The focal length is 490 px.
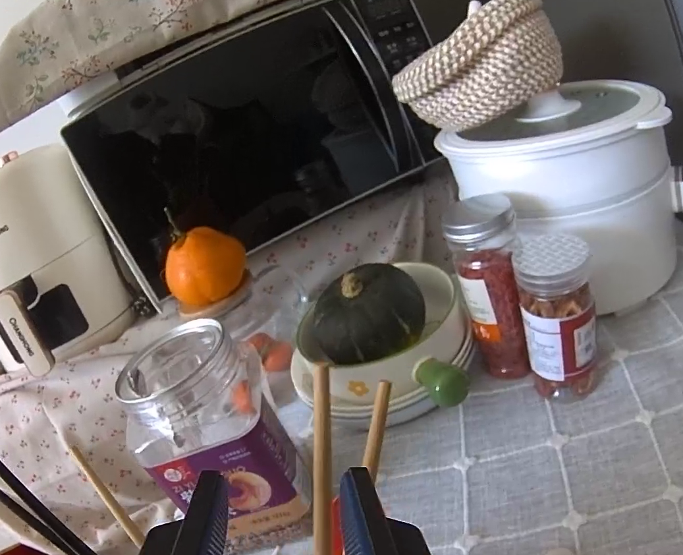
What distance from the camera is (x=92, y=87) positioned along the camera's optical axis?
0.46 meters

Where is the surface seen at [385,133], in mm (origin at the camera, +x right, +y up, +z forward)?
(57, 181, 599)

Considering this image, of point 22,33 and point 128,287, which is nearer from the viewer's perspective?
point 22,33

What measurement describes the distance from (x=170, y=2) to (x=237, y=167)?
0.21 meters

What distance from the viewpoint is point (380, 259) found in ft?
2.24

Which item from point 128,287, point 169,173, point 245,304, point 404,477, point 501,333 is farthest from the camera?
point 128,287

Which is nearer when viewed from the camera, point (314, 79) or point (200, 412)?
point (200, 412)

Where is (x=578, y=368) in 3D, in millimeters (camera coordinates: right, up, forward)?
(182, -63, 339)

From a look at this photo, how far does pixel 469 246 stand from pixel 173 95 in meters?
0.36

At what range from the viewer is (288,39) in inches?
20.65

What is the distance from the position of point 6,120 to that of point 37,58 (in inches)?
3.02

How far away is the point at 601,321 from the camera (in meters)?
0.42

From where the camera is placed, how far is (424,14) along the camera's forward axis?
2.049 ft

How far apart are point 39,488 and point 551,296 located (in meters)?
0.68

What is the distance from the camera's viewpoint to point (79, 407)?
1.824 ft

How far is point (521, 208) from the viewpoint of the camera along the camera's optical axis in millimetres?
389

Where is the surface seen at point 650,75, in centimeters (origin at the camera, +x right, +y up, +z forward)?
(37.4, 25.5, 47.1)

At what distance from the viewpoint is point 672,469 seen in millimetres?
259

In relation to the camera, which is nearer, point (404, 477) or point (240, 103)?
point (404, 477)

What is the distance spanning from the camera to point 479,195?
1.290 ft

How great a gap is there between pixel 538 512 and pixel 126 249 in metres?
0.50

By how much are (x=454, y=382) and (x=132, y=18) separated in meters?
0.48

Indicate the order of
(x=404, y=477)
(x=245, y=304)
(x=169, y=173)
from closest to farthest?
(x=404, y=477), (x=245, y=304), (x=169, y=173)
